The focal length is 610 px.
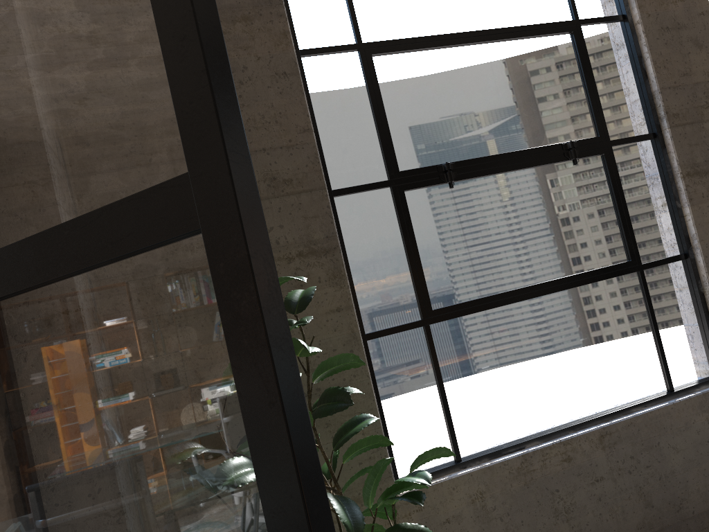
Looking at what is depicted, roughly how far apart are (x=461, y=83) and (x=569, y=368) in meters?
1.41

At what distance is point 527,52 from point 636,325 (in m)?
1.41

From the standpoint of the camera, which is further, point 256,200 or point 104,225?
point 104,225

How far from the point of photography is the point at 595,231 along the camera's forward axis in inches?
116

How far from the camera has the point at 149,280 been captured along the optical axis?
0.57m

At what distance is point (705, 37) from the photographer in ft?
10.4

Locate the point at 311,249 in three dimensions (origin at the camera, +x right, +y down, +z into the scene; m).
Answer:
(-0.18, -0.07, 2.49)

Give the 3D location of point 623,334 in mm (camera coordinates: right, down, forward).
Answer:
(1282, 328, 2926)

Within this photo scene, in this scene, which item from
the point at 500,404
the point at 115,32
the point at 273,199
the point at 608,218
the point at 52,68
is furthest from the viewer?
the point at 608,218

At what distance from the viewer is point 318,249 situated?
2.50 meters

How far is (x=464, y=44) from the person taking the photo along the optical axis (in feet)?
9.42

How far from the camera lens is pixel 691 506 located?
112 inches

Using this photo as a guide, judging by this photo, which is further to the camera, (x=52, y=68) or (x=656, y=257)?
(x=656, y=257)

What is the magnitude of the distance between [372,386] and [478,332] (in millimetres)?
564

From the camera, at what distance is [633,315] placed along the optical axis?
2951 millimetres

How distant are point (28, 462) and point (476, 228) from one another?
91.6 inches

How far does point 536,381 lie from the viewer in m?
2.78

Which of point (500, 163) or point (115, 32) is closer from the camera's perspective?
point (115, 32)

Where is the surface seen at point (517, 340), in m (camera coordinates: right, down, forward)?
(0.74, 0.34, 2.77)

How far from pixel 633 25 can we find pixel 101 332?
10.7 ft

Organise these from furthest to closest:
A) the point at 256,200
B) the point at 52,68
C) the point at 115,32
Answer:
the point at 52,68 > the point at 115,32 > the point at 256,200

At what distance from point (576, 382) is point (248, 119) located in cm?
187

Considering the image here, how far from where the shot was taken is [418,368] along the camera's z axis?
263 cm
